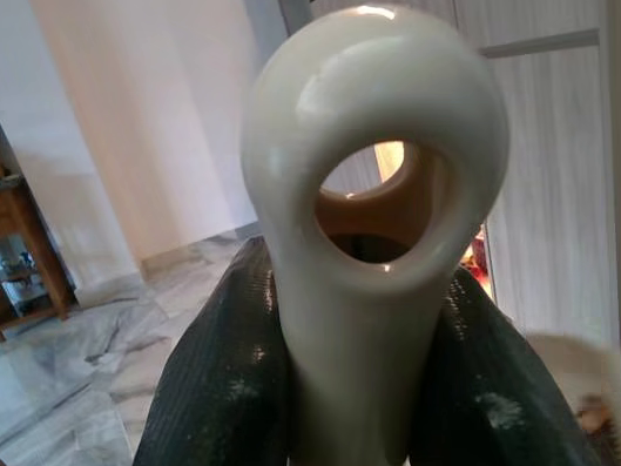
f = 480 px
<question>From the camera's point of view, which is nearer: the spot at <264, 303> or the spot at <578, 276>?</question>
<answer>spot at <264, 303></answer>
<question>Let me know the depth of the spot at <411, 376>. Report lengths in cm. Number only.</question>
<answer>6.6</answer>
<question>farther from camera: the spot at <580, 44> or the spot at <373, 216>?</question>
<answer>spot at <580, 44></answer>
<question>What's the distance to the spot at <522, 207> from the camera position in cm? Number only.</question>
<answer>100.2</answer>
<question>How far off is the spot at <598, 133> from whoever took this picture in cm? Number only.</question>
<answer>77.2</answer>
